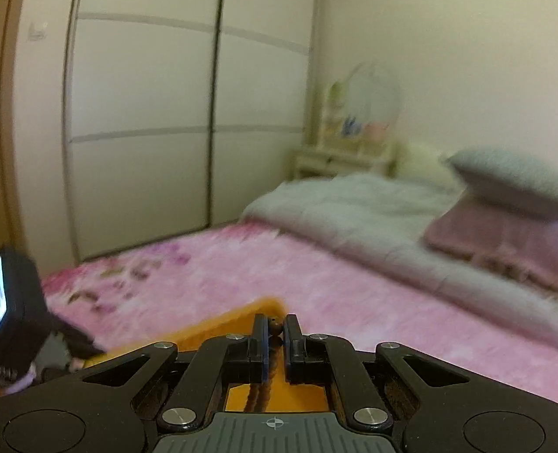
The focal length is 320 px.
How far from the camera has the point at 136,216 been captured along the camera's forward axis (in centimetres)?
171.4

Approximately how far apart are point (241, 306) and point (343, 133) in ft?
6.332

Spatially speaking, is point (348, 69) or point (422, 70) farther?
point (348, 69)

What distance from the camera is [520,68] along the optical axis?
4.646ft

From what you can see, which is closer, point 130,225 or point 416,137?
point 130,225

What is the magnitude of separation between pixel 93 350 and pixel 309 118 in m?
2.428

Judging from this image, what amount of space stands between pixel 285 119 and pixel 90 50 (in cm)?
143.7

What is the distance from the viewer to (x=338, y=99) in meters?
2.269

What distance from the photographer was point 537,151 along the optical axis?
1.469 metres

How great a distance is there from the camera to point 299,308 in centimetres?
64.8

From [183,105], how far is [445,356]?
5.677 ft

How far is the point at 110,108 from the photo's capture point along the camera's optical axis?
1414 mm

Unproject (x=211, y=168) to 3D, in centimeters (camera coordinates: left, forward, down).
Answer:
(41.3, 197.2, -36.1)

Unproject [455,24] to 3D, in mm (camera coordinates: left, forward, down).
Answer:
(-1157, 1613, -1348)

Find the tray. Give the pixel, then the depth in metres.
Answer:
(231, 321), 0.372 metres

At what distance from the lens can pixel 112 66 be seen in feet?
4.402

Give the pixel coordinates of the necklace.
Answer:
(272, 361)

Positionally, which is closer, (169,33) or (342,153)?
(169,33)

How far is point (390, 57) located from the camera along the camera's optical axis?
1977 millimetres
